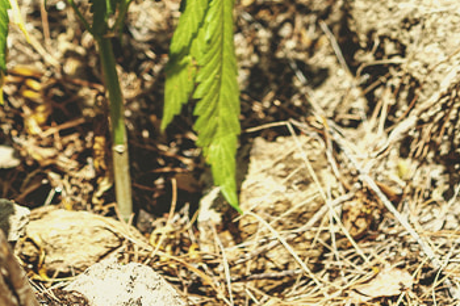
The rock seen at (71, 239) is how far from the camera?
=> Maybe 19.1 inches.
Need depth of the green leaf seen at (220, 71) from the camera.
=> Estimated at 18.4 inches.
